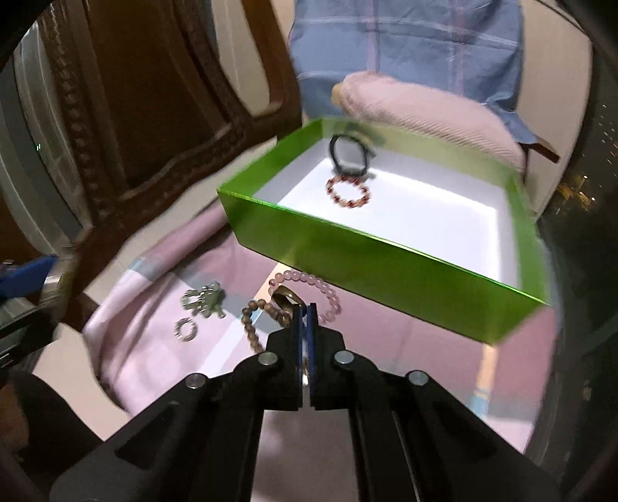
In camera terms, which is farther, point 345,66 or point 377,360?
point 345,66

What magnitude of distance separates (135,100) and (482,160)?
0.383 metres

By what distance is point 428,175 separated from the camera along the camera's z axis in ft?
0.910

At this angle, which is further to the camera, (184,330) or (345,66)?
(345,66)

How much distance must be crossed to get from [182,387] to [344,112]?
480mm

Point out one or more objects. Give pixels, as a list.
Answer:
- dark gold-toned ring (287, 300)
- pink bead bracelet (309, 282)

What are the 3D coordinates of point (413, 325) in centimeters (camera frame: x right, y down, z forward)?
(8.8, 6.1, 17.3)

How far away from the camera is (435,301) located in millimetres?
150

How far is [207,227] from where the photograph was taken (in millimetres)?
232

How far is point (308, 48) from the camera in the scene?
692 millimetres

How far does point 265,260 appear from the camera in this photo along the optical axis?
0.233 m

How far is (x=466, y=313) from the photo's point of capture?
0.140 meters

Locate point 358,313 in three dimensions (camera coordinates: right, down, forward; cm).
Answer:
(4.3, 5.2, 18.7)

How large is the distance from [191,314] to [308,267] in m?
0.117

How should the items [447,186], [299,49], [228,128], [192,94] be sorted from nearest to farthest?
[192,94] → [228,128] → [447,186] → [299,49]

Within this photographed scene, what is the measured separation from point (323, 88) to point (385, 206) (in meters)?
0.722

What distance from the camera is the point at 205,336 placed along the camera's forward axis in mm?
182

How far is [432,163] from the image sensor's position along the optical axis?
0.265 metres
